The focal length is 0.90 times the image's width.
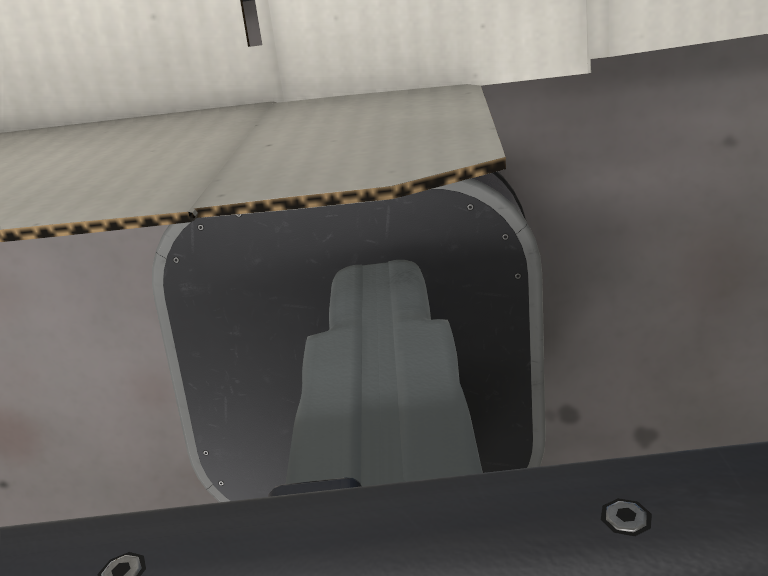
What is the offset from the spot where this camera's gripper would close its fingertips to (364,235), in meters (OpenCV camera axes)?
(-0.022, -0.064, 0.653)

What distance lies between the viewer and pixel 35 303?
1.163 meters

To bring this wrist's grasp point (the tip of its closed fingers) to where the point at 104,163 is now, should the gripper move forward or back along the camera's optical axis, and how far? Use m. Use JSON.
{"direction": "forward", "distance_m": 0.023}

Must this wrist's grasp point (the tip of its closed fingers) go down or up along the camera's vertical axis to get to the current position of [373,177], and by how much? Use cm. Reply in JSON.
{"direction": "up", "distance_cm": 2.7}

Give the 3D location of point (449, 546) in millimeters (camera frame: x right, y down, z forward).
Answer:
(6, 25, 68)

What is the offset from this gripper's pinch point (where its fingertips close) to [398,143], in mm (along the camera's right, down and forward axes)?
(4, -39, 9)

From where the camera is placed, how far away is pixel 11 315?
3.853 feet

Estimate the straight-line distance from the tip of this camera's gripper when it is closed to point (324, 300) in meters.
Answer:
0.689

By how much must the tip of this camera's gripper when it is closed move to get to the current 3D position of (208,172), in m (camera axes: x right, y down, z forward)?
(-0.042, -0.031, 0.004)

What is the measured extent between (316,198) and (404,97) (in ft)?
0.268

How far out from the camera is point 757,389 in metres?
1.112

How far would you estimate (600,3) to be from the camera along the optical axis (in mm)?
213

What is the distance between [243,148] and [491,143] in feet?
0.214

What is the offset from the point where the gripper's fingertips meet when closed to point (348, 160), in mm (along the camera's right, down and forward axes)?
(-8, -33, 1)

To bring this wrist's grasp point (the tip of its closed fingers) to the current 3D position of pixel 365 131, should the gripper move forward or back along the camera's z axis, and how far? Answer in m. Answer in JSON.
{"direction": "forward", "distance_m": 0.021}

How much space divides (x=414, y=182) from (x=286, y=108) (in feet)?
0.284

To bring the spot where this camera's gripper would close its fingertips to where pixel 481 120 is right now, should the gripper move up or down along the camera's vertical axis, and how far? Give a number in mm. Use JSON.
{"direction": "up", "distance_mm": 47}

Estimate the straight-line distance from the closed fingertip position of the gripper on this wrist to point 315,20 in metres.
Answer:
0.107

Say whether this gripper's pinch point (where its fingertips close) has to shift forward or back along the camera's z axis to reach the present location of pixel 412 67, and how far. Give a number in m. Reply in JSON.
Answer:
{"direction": "forward", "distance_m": 0.060}

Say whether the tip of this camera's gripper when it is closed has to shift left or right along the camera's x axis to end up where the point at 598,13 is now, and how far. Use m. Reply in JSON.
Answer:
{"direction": "right", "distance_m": 0.066}
